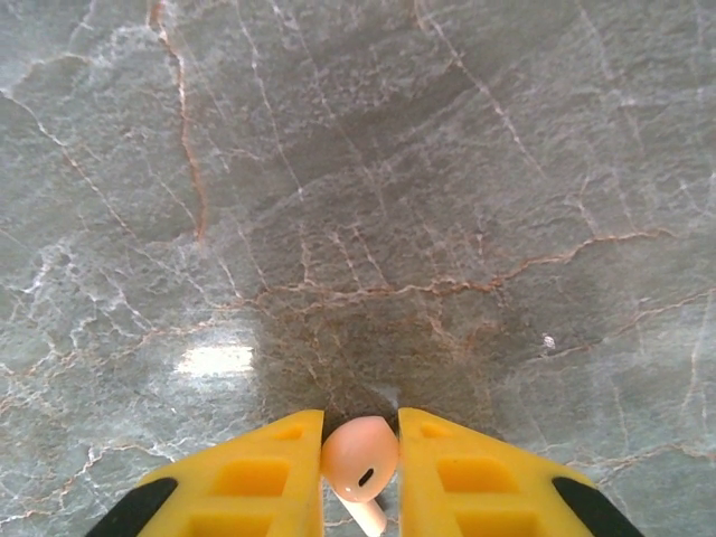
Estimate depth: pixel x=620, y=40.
6.6 centimetres
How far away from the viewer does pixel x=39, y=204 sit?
7.8 centimetres
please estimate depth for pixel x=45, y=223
8.0 centimetres
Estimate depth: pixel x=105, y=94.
7.1 centimetres
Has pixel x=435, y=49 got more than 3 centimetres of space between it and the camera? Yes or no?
yes
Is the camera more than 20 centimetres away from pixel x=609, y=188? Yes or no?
no
